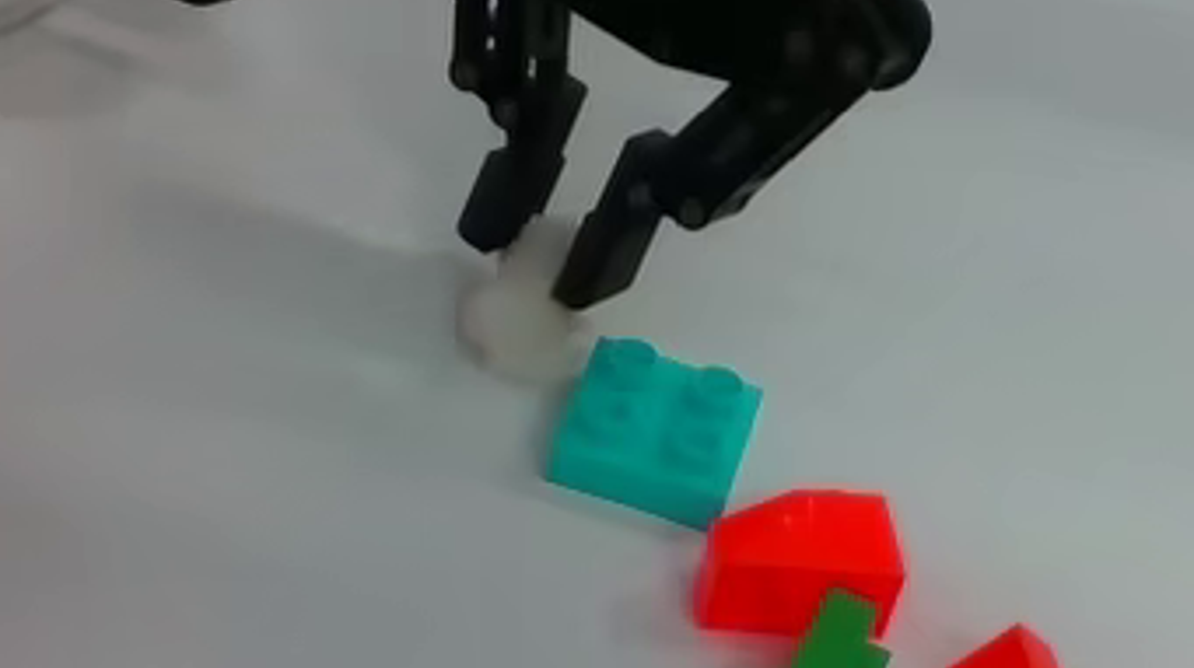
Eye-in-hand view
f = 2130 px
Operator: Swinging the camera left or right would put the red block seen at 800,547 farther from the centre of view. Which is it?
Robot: left
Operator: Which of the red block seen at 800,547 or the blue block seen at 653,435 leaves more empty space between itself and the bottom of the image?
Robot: the blue block
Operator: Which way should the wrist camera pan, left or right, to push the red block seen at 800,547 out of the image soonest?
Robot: left
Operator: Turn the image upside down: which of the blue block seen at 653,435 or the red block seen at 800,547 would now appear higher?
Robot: the red block
